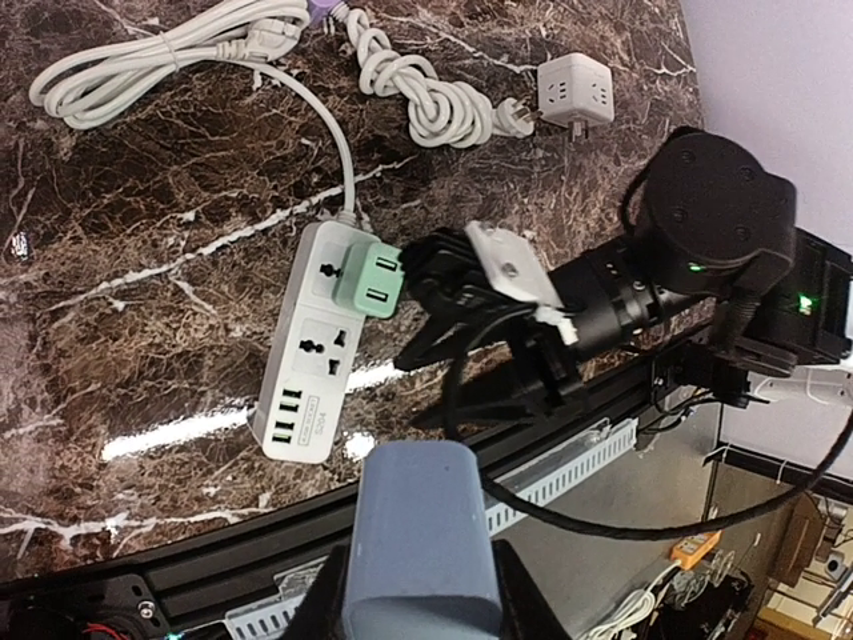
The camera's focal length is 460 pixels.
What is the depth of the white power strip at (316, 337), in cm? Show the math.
Physical span ≈ 15.7 cm
Endpoints: (285, 458), (345, 225)
Span in pixels = √((345 − 285)² + (458 − 225)²) = 241 px
Depth = focal length × physical span / span in pixels = 460 × 15.7 / 241 = 30.0 cm
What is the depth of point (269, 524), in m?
0.316
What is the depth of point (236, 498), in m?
0.298
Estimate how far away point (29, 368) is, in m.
0.215
